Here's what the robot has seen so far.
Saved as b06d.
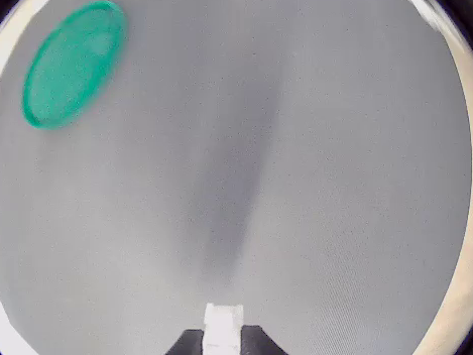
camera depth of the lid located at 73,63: 4.5 inches
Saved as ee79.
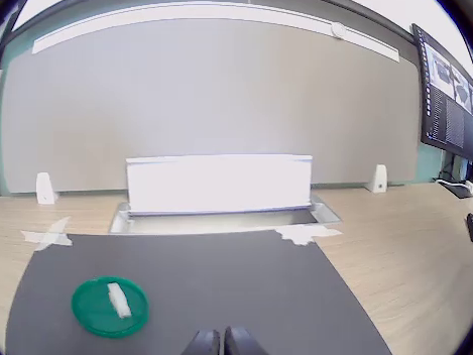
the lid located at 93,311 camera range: 8.2 inches
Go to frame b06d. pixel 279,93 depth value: 4.2 inches
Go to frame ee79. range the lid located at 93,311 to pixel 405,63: 28.0 inches
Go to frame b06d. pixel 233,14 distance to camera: 4.3 inches
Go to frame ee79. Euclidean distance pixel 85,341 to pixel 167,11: 18.4 inches
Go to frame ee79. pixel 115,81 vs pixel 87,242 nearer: Pixel 87,242
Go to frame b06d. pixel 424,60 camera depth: 3.9 inches
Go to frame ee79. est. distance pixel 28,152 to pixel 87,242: 10.1 inches
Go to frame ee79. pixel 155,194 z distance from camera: 17.7 inches
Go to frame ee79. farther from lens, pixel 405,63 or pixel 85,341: Pixel 405,63
